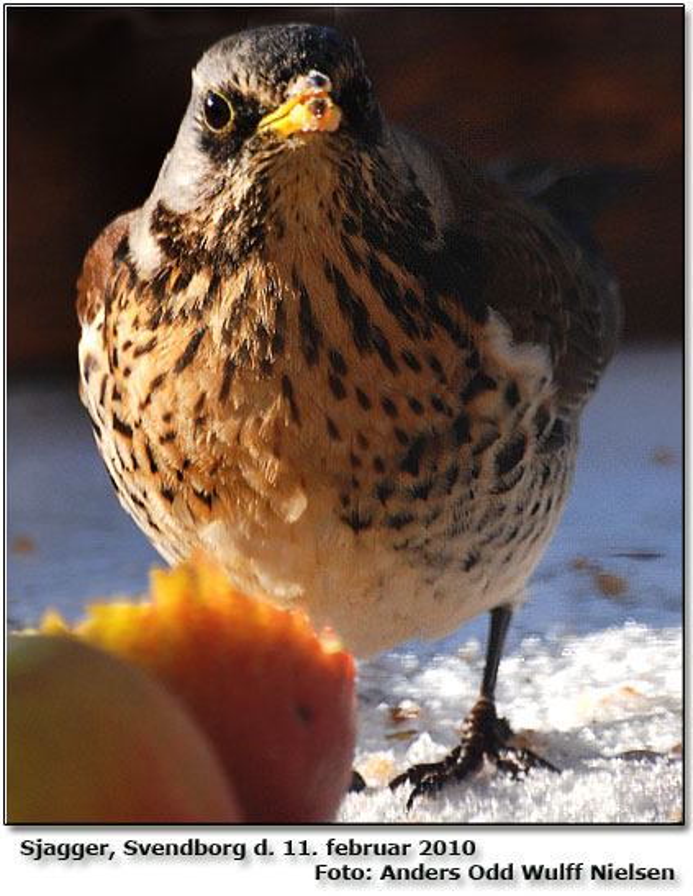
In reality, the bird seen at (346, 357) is 12.0 centimetres wide.
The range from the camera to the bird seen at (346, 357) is 41.0 centimetres.
